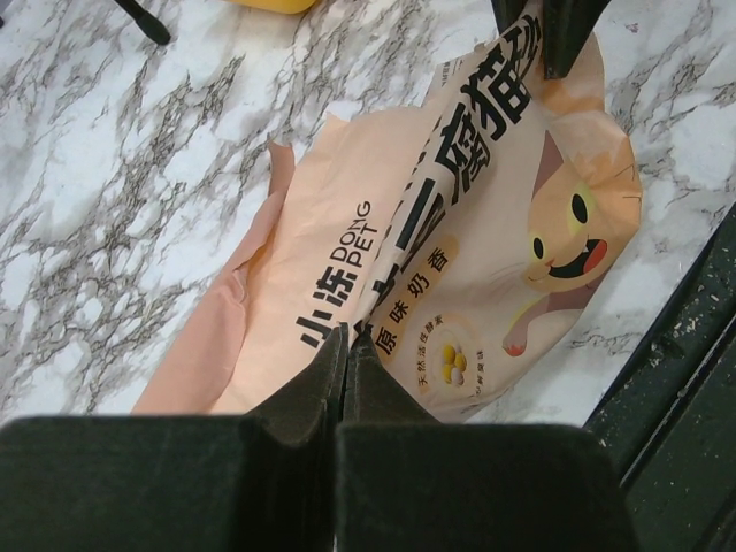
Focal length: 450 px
Tell me by how much pixel [598, 124] is farther from the camera than pixel [389, 535].
Answer: About 174 millimeters further away.
Tell me by how much pixel [66, 98] is farther from the camera than pixel [133, 427].
Answer: About 411 millimeters further away.
Tell me by how much pixel [84, 358] is farther from the camera than pixel [671, 109].
Answer: About 96 millimeters further away.
